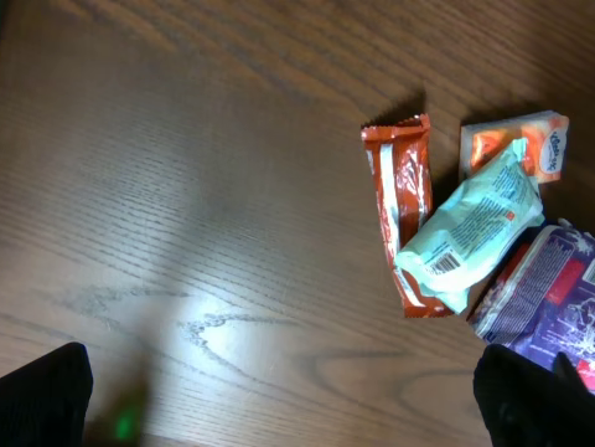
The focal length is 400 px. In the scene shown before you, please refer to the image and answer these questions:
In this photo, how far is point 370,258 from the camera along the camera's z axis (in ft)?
1.16

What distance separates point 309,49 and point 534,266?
245 millimetres

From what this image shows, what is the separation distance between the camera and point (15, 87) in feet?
0.90

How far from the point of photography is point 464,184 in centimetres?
30.9

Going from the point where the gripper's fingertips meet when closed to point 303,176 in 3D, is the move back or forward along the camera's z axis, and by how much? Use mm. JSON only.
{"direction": "forward", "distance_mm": 227}

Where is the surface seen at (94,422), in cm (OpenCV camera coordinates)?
(-19.9, 19.5, 38.3)

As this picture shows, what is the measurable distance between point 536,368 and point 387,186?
0.25 metres

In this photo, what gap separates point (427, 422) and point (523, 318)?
174 millimetres

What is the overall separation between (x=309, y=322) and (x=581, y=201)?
0.26 meters

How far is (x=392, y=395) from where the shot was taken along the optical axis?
1.359 feet

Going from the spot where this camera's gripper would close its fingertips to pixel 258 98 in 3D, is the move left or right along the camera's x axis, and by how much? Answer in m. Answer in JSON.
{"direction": "left", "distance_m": 0.024}

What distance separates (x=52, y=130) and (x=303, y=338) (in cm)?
26.9

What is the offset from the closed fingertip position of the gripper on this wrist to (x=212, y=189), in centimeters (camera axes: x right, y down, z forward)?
(-6.3, -6.1, 22.1)

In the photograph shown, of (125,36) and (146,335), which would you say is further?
(146,335)

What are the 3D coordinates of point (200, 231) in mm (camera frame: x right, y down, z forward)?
(-80, 7, 327)

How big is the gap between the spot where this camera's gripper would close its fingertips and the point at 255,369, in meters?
0.31

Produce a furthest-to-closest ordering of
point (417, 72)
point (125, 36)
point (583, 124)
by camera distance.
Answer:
point (583, 124)
point (417, 72)
point (125, 36)

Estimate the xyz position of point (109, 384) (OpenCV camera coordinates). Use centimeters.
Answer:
(-17.7, 15.1, 36.9)

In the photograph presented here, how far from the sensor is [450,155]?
0.33m

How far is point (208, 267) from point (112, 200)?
9.4cm

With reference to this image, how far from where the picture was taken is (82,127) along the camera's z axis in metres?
0.29

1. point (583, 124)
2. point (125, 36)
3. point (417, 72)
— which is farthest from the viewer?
point (583, 124)

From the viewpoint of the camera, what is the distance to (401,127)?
307 millimetres

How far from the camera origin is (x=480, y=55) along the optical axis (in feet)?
1.01

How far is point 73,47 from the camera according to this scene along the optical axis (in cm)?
27.0

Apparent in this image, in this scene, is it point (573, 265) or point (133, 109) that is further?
point (573, 265)
